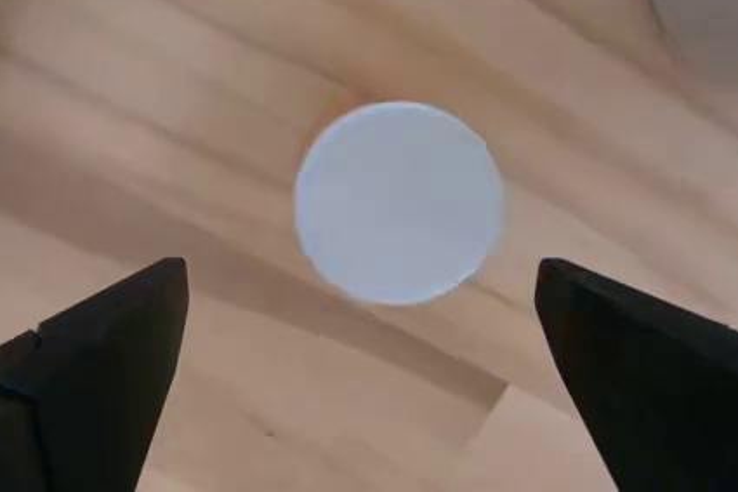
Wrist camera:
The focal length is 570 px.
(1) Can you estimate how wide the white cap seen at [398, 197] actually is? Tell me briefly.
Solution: The physical width of the white cap seen at [398, 197] comes out to 4.7 cm.
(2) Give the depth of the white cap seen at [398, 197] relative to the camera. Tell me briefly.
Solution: The distance from the camera to the white cap seen at [398, 197] is 12.7 cm.
